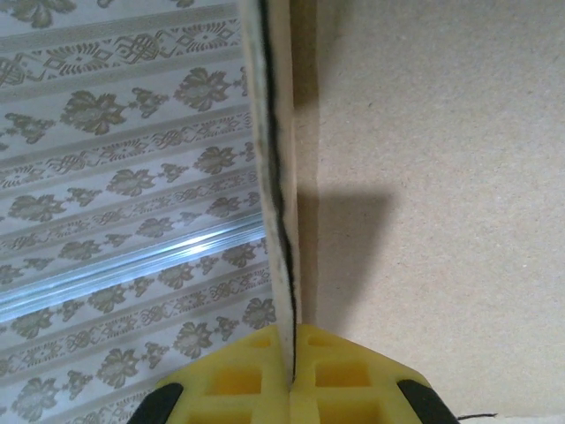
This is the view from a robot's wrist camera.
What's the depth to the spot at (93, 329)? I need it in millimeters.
641 mm

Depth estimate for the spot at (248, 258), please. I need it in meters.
0.73 m

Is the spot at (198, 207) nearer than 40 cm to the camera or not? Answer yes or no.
No

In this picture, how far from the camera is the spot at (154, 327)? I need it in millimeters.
650 mm

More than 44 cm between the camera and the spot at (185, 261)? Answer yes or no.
Yes

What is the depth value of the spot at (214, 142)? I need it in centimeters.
53 cm

